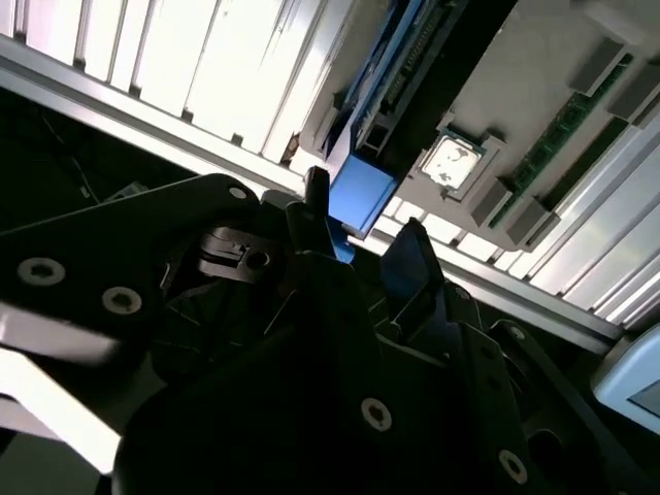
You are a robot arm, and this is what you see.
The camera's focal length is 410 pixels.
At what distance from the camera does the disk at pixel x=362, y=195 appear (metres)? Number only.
0.158

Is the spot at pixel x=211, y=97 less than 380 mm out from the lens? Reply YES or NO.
YES

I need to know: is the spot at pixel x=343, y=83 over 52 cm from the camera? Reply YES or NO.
NO

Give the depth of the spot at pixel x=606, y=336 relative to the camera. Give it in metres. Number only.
0.405

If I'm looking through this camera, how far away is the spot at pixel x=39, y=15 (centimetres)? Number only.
27.0

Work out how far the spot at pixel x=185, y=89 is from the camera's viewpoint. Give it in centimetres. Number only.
29.2

